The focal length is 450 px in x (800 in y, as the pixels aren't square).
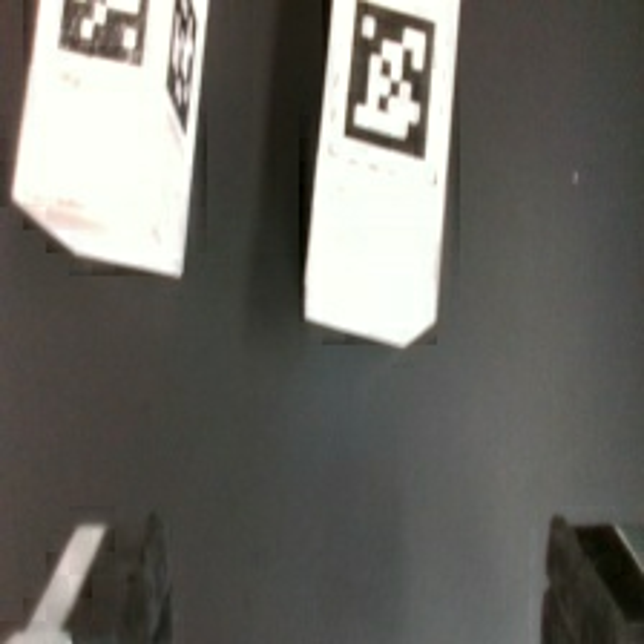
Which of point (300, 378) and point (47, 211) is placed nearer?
point (47, 211)

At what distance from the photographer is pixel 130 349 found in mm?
130

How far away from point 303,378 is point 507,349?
62 millimetres

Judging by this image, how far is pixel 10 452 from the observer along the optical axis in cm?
12.6

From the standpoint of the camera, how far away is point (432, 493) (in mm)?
133

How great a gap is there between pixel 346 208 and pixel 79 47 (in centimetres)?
6.4

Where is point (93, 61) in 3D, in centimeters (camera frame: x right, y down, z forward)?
(-5.3, -3.2, 10.3)

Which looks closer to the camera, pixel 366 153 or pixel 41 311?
pixel 366 153

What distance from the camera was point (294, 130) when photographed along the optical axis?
0.138 metres

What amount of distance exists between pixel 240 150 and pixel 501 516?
0.322 ft

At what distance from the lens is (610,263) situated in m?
0.141

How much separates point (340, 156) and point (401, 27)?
0.93 inches

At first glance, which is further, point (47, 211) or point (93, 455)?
point (93, 455)

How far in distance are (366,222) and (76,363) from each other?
0.283 feet

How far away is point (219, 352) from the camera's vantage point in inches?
5.19

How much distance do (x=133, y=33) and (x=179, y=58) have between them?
1.3 cm

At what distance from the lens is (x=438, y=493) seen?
13.3 centimetres

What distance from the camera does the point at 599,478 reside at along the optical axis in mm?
136

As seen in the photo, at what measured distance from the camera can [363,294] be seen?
0.105 m

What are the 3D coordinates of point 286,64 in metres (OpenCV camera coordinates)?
(-0.012, -0.044, 0.140)

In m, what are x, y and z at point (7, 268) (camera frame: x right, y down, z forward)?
(-0.091, -0.008, 0.130)
